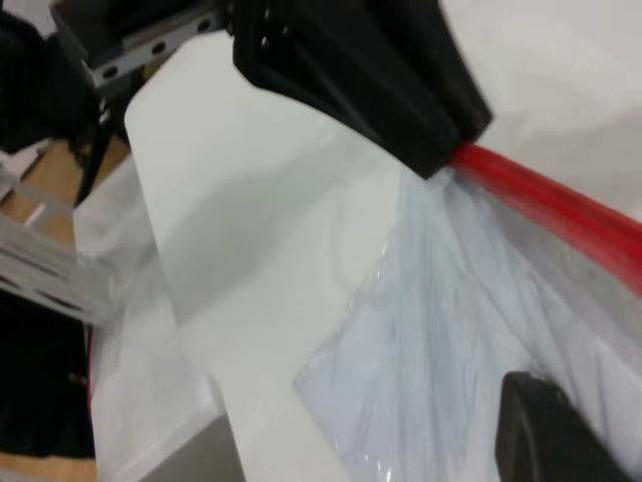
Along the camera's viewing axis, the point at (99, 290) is 42.1 inches out.
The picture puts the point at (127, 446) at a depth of 36.3 inches.
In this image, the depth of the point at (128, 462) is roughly 35.8 inches.
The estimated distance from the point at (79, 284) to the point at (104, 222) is 9.3 inches.
